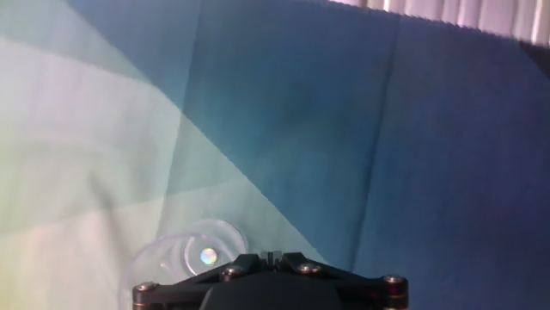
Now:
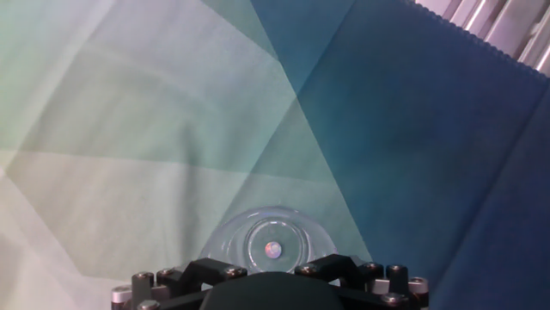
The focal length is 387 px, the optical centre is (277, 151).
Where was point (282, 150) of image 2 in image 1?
[187, 165]
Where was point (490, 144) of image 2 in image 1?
[365, 94]
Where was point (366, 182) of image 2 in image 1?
[271, 167]
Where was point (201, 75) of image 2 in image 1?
[87, 123]
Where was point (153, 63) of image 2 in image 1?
[37, 127]
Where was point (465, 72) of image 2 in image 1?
[324, 38]
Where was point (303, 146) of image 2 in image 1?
[205, 155]
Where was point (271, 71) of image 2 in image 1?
[151, 96]
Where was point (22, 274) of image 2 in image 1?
out of view
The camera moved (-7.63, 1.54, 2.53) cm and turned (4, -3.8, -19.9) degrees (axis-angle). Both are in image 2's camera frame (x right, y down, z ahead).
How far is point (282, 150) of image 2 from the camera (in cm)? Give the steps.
Same point in image 1: (187, 165)
Lens distortion: small
Without the rotation = (187, 165) rotated by (-4, 3.8, 19.9) degrees = (209, 164)
Disparity in x = 209 - 282 = -73 px
Pixels from centre = 209 - 277 = -68 px
Depth = (focal length * move right - pixels from centre * move ahead) / disparity = (387 * (-7.63) - (-68) * 2.53) / (-73) = (-2952.81 - (-172.04)) / (-73) = -2780.77 / (-73) = 38.1 cm
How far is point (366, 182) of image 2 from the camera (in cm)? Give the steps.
Same point in image 1: (271, 167)
Lens distortion: small
Without the rotation = (271, 167) rotated by (-4, 3.8, 19.9) degrees = (286, 195)
Disparity in x = 286 - 366 = -80 px
Pixels from centre = 286 - 277 = 9 px
Depth = (focal length * move right - pixels from centre * move ahead) / disparity = (387 * (-7.63) - 9 * 2.53) / (-80) = (-2952.81 - 22.77) / (-80) = -2975.58 / (-80) = 37.2 cm
